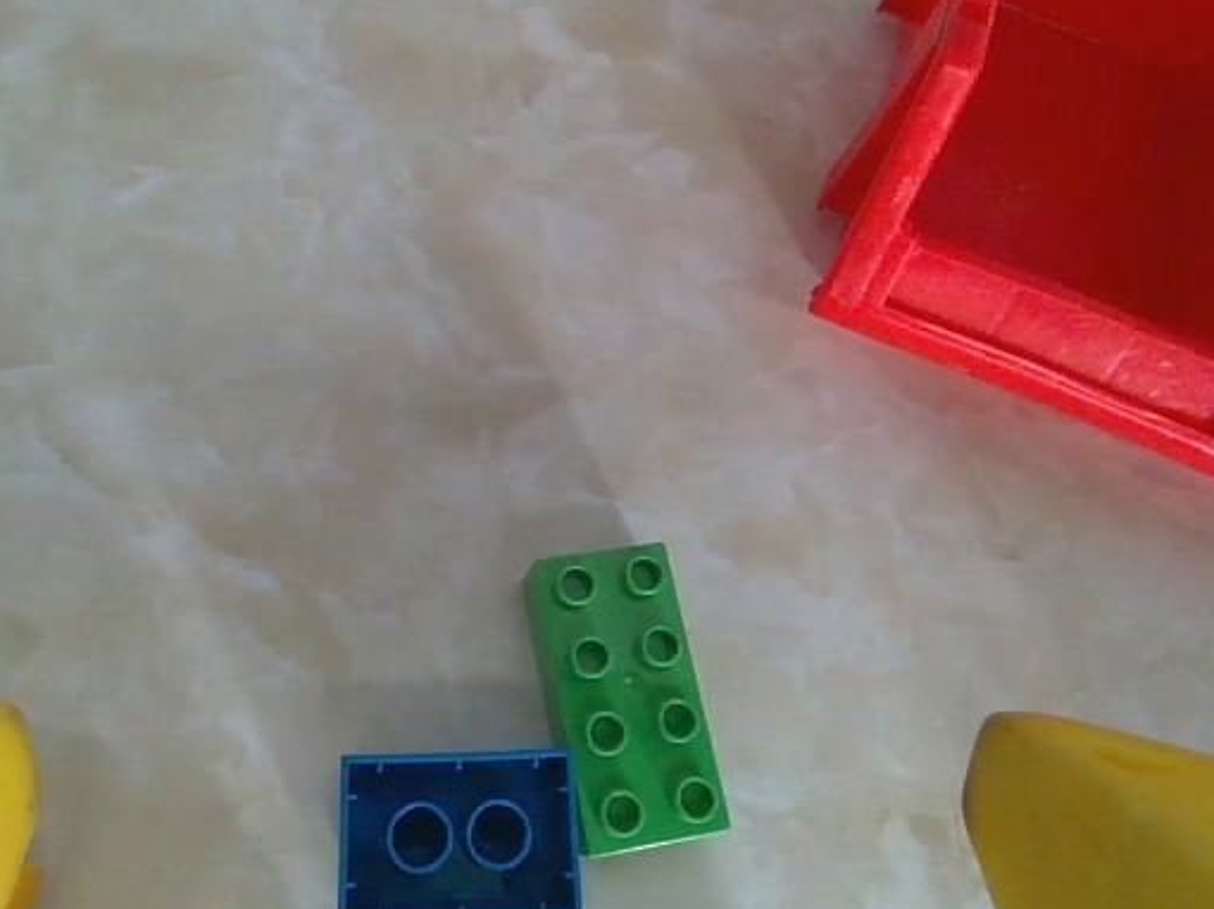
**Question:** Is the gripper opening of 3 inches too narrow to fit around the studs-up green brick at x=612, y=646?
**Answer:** Nope.

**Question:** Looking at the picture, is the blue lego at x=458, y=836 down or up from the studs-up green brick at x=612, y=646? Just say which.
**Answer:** Down.

